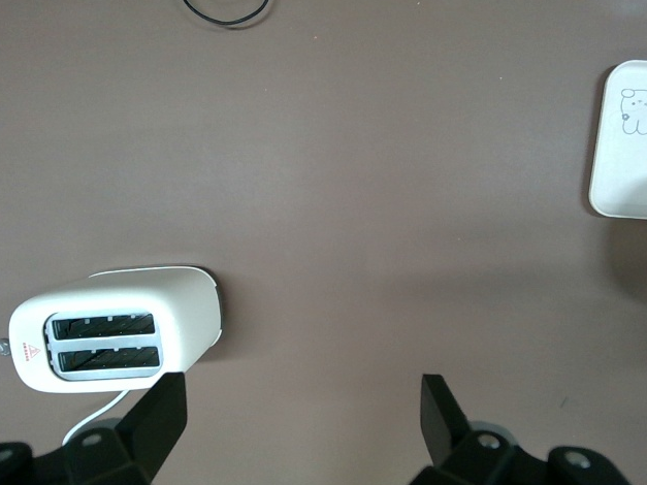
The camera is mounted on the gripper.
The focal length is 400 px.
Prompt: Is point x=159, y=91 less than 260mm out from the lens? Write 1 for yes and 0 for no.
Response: 0

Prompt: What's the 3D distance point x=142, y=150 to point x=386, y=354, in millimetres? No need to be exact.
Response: 496mm.

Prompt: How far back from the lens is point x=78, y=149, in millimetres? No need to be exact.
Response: 623mm.

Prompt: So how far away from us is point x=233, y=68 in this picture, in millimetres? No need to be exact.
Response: 599mm.

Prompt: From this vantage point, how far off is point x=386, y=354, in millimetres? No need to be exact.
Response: 631mm.

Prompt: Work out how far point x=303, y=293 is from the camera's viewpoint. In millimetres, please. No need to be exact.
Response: 628mm.

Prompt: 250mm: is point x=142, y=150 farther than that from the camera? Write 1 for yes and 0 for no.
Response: 1

